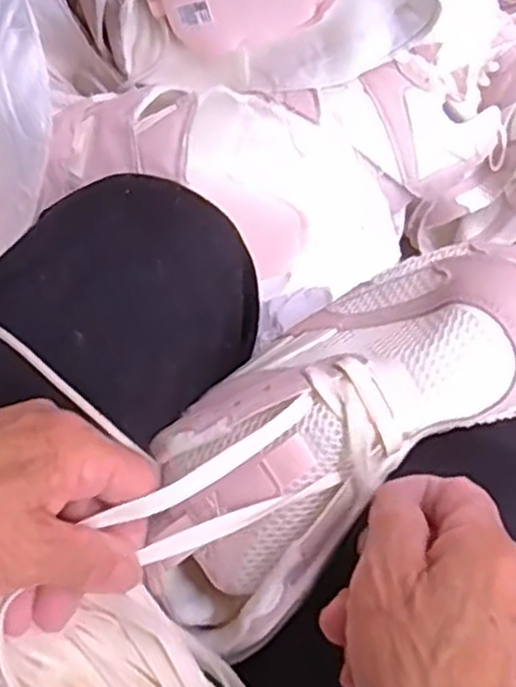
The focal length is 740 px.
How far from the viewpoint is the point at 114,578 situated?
292 mm

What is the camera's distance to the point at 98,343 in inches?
12.74

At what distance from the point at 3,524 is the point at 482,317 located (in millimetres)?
208

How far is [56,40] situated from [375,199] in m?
0.28

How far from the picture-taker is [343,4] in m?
0.52

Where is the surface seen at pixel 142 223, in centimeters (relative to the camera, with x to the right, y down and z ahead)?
(-5.3, -5.5, 33.1)

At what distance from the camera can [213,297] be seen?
0.35 m

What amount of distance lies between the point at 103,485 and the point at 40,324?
0.271ft

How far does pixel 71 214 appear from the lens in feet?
1.14

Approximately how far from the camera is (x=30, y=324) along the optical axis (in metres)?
0.32

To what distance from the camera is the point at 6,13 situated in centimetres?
37.4

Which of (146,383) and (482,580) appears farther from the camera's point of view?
(146,383)

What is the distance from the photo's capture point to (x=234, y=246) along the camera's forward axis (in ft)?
1.19

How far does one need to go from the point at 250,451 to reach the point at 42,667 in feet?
0.38

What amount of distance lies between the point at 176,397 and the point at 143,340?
0.04 metres

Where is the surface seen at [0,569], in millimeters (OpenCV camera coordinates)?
(-85, 74, 250)

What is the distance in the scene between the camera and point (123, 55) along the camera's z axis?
520mm

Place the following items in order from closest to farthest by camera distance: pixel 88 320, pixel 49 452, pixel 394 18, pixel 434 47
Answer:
pixel 49 452 → pixel 88 320 → pixel 394 18 → pixel 434 47

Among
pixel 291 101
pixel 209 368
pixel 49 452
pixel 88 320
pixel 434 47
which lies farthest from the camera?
pixel 434 47

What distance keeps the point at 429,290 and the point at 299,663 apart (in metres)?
0.18

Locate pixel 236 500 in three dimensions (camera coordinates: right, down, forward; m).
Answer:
(-0.010, 0.066, 0.325)

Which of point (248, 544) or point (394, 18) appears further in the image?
point (394, 18)

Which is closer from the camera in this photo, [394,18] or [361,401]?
[361,401]
